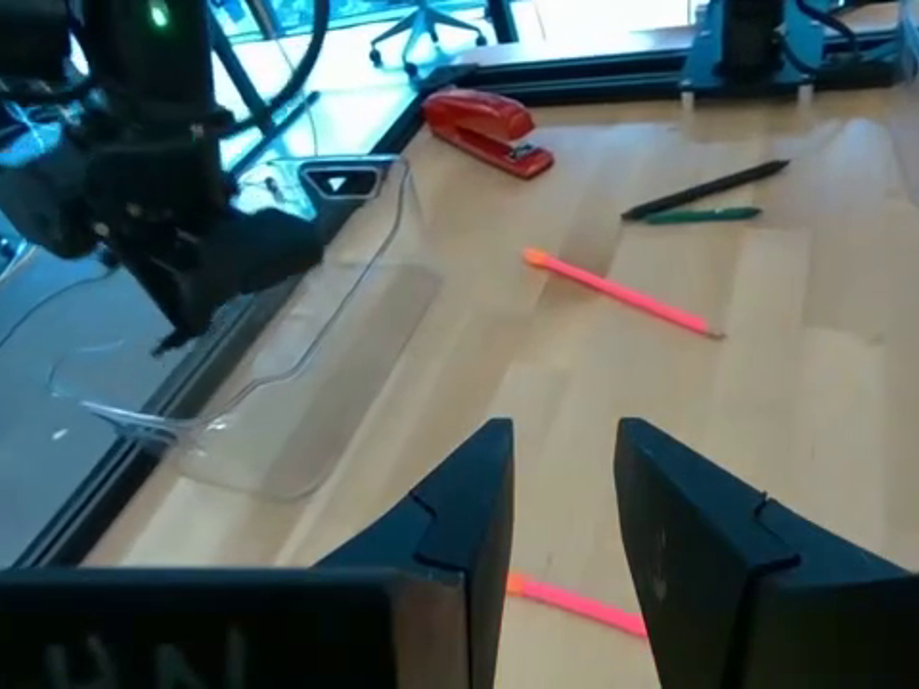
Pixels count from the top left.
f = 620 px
Can you tell me the distance from the gripper's fingers to the pink pencil @ (537, 257)?
419 millimetres
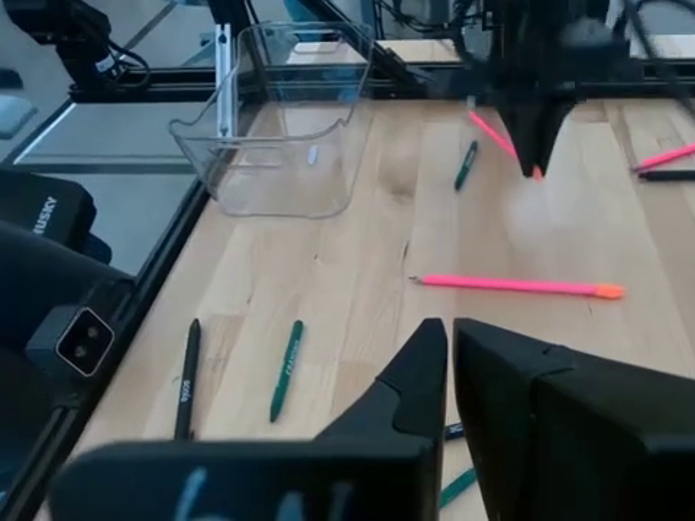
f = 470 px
Can you tell me the distance from the gripper's fingers to the black pen @ (191, 355)?
348 millimetres
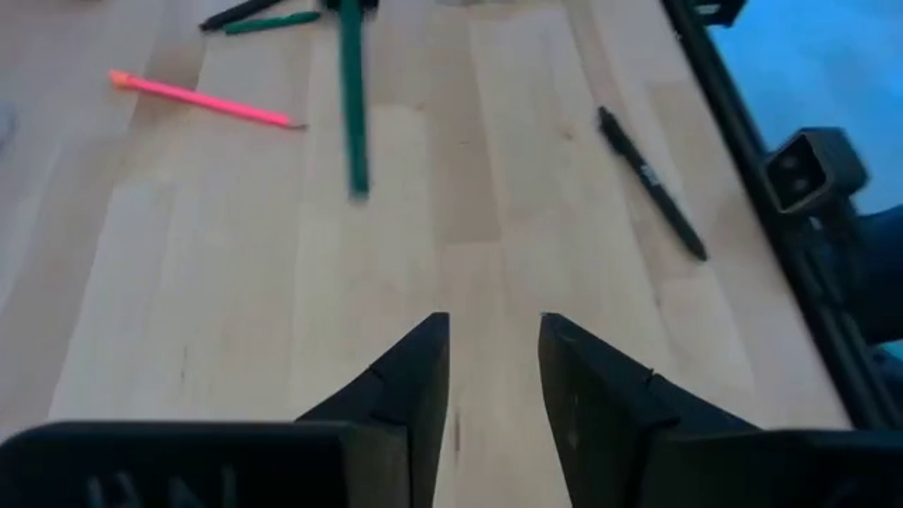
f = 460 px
Can you tell me the distance from the gripper's fingers to the dark green stick @ (349, 89)?
335 millimetres
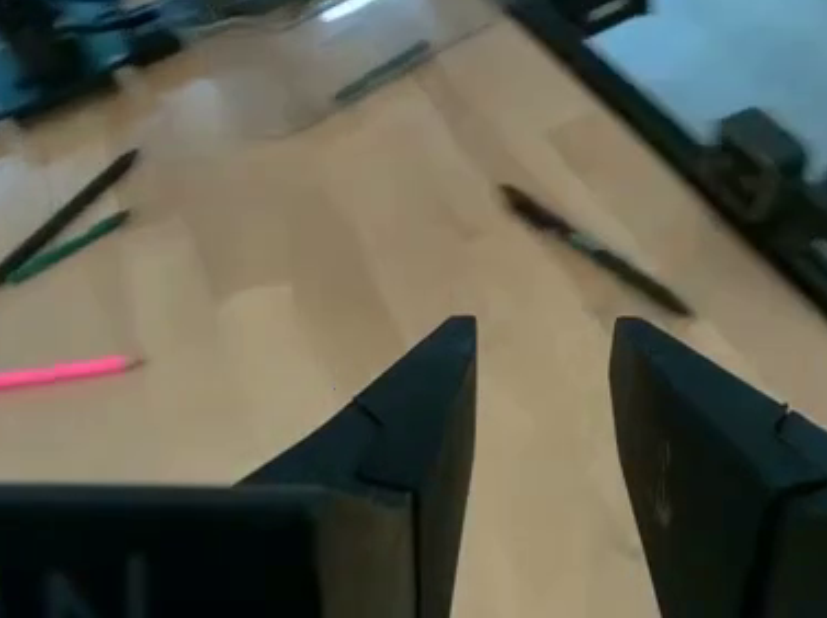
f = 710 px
Can you tell me the distance from the gripper's fingers to the black pen @ (527, 209)?
329 millimetres
